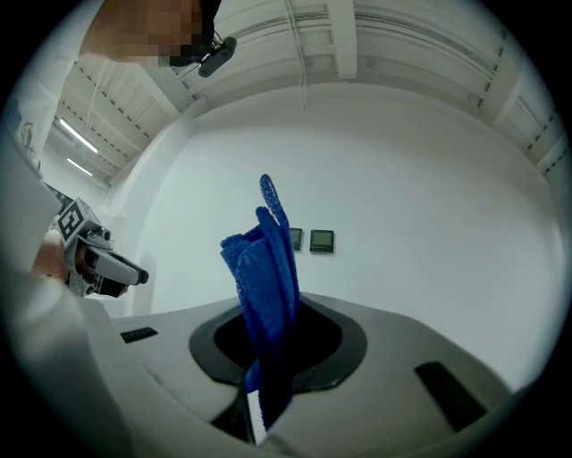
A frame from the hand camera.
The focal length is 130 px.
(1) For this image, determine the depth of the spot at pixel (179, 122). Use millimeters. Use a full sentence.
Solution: The spot at pixel (179, 122) lies at roughly 1111mm from the camera.
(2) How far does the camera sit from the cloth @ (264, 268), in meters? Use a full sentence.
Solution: The cloth @ (264, 268) appears at a camera distance of 0.076m.
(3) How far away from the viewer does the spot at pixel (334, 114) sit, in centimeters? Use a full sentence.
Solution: Looking through the camera, the spot at pixel (334, 114) is about 78.4cm away.
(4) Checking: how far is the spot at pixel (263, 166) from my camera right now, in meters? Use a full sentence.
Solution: From where the picture was taken, the spot at pixel (263, 166) is about 0.733m away.
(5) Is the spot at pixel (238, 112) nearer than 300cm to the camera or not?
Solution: yep
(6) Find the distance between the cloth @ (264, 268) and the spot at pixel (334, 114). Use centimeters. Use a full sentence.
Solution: In the real scene, the cloth @ (264, 268) and the spot at pixel (334, 114) are separated by 115.5cm, point to point.
